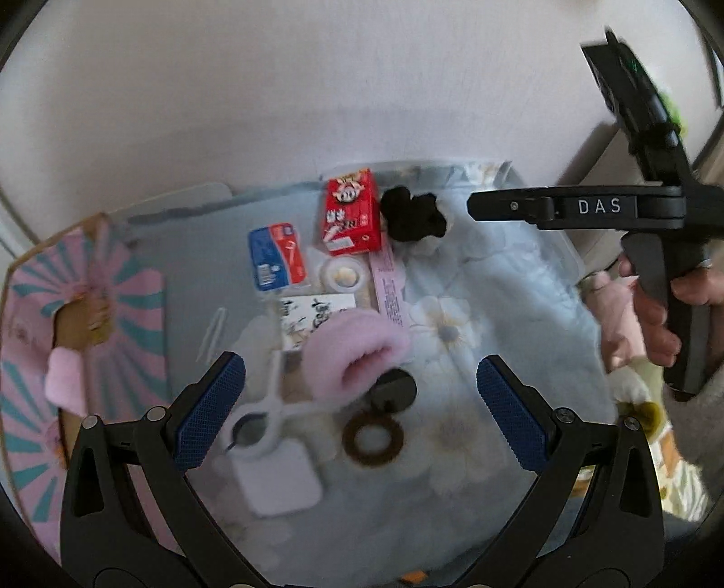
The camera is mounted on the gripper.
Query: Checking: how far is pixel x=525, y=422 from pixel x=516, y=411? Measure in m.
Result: ~0.006 m
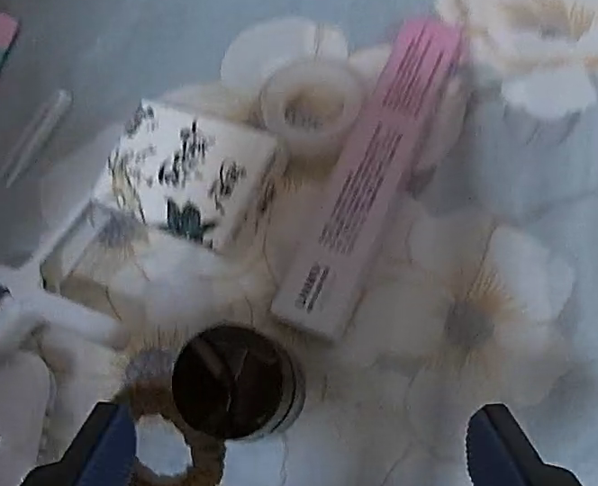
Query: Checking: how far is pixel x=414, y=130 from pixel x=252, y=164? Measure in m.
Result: ~0.060 m
